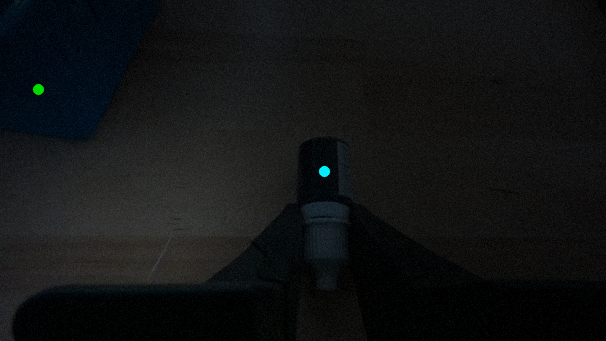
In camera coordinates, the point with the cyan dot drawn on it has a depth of 9.8 cm.
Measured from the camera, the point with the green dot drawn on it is 8.9 cm away.
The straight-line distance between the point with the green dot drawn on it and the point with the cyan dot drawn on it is 8.7 cm.
